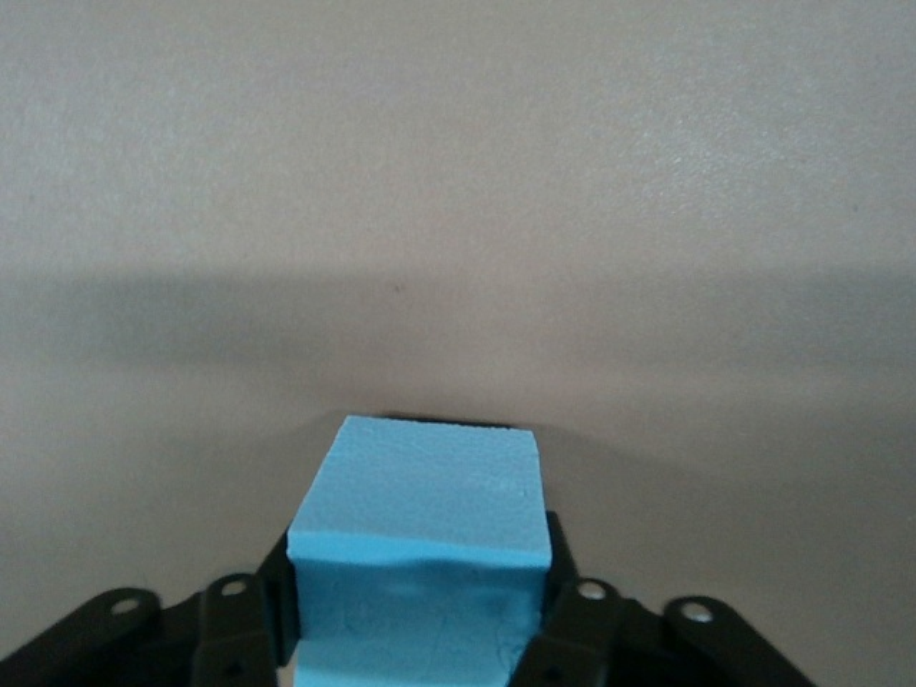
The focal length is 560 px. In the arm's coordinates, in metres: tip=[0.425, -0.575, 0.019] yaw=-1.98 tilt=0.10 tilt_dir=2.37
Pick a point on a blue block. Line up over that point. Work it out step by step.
Blue block: pixel (418, 551)
Where the gripper would land: (427, 559)
Offset right in the image: about 0.002 m
Offset up in the image: about 0.024 m
Image right, in the arm's axes = (cos(yaw), sin(yaw)) = (cos(-1.98), sin(-1.98)) = (-0.398, -0.917)
Image up, in the arm's axes = (-sin(yaw), cos(yaw)) = (0.917, -0.398)
Move = offset right * image right + offset up * image up = 0.002 * (-0.398, -0.917) + 0.024 * (0.917, -0.398) = (0.021, -0.011) m
New position = tip + move = (0.425, -0.575) + (0.021, -0.011) = (0.446, -0.586) m
Length of the move = sqrt(0.021^2 + (-0.011)^2) = 0.024 m
Lined up before the move (within 0.02 m)? 0.024 >= 0.02, so no
